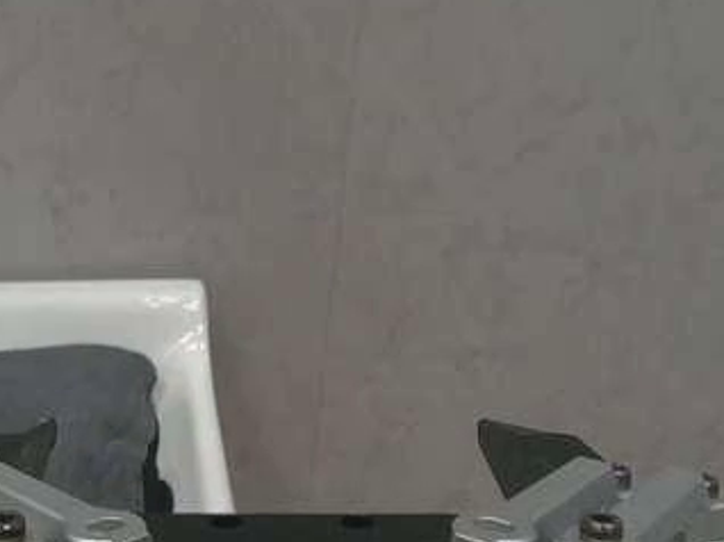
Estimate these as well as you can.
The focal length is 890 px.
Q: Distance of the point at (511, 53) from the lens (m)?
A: The point at (511, 53) sits about 0.497 meters away.
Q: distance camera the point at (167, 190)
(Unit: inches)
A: The depth is 18.8 inches.
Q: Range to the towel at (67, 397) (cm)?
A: Its depth is about 40.8 centimeters.
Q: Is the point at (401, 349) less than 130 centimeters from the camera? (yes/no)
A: yes
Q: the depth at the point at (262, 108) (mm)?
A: 471 millimeters, roughly.
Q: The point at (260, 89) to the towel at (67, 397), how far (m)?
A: roughly 0.188 meters
